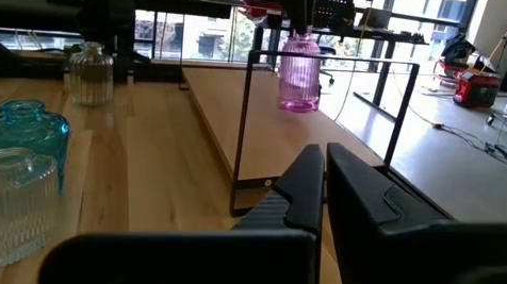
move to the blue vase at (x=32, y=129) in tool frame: 244 mm to the left; 78 mm down; 184 mm forward
